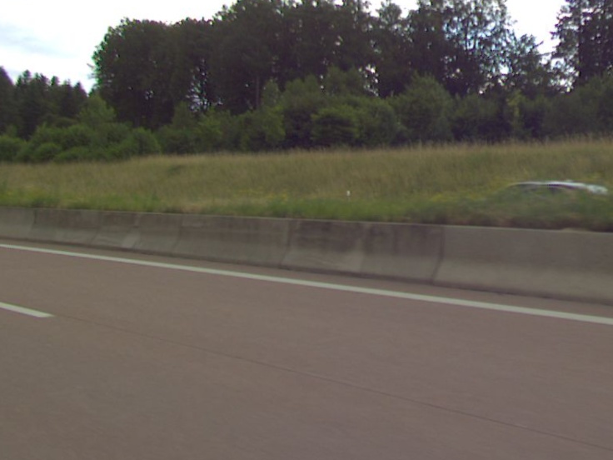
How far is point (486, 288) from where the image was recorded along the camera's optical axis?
1067cm

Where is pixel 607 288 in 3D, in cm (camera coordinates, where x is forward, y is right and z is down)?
(932, 350, 69)

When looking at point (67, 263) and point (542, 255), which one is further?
point (67, 263)

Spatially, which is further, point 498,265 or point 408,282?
point 408,282

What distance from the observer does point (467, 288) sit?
1092 cm

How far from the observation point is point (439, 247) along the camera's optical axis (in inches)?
455

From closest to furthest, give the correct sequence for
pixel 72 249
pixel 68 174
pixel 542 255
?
1. pixel 542 255
2. pixel 72 249
3. pixel 68 174

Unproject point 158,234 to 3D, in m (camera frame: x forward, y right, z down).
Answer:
(17.59, -2.89, 0.06)

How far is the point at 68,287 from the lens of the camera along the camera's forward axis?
12534mm

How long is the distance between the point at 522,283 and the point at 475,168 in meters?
34.9

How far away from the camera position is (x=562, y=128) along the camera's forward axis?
67755 mm

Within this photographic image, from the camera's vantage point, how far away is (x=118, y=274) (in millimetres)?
14290

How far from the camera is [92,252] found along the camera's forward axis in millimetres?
19205

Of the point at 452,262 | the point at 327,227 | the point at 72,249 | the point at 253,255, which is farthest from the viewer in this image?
the point at 72,249

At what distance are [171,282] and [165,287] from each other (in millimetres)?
465

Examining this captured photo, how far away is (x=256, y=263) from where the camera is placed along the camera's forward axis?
577 inches

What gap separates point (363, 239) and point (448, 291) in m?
2.22

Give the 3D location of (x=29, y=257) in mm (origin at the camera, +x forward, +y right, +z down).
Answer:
(18253, -5515, 498)

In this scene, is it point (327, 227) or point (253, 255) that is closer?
point (327, 227)

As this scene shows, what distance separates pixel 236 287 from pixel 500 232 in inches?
151

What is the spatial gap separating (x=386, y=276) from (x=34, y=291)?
16.0ft

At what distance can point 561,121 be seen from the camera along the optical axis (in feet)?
215

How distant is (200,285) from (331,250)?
219 cm
